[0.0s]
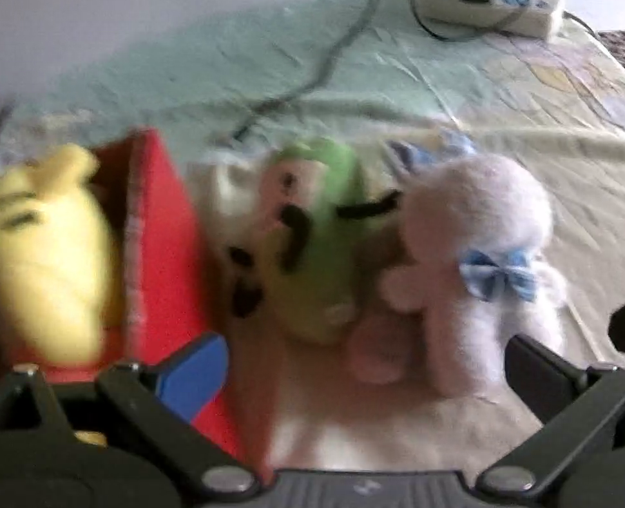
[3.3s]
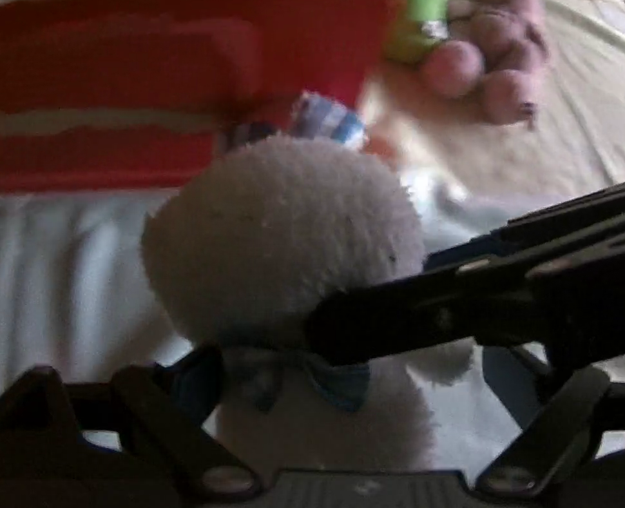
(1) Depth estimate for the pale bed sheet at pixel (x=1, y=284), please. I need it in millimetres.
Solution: 212 mm
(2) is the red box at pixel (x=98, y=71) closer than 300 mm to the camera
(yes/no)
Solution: yes
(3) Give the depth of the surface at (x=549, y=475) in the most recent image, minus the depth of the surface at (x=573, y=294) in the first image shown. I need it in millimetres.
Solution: -219 mm
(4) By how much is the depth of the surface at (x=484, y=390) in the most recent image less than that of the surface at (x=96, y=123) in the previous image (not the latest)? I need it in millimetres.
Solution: 264 mm
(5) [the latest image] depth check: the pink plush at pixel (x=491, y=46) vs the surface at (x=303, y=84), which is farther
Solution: the pink plush at pixel (x=491, y=46)
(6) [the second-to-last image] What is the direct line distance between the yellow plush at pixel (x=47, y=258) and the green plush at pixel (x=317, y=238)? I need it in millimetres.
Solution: 145 mm
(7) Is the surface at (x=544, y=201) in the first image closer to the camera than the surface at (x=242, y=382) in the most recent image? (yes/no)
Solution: no
